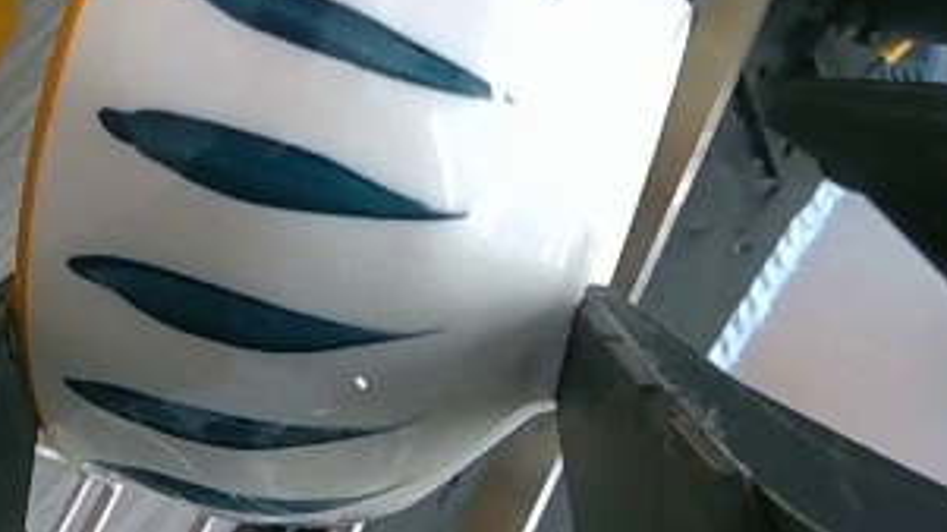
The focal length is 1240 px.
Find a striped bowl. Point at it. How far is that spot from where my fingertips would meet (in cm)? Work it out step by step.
Where the fingertips would meet: at (311, 291), depth ≈ 14.9 cm
Striped bowl: at (375, 39), depth ≈ 11.1 cm
Ahead = object depth - fingertip depth = 11.1 - 14.9 = -3.8 cm
Right of the fingertips ≈ 0.7 cm
Down from the fingertips ≈ -2.7 cm
Distance = √(ahead² + right² + down²) = √((-3.8)² + 0.7² + (-2.7)²) = 4.7 cm
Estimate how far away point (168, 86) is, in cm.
11.1
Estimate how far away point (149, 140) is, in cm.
11.2
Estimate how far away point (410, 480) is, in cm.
13.5
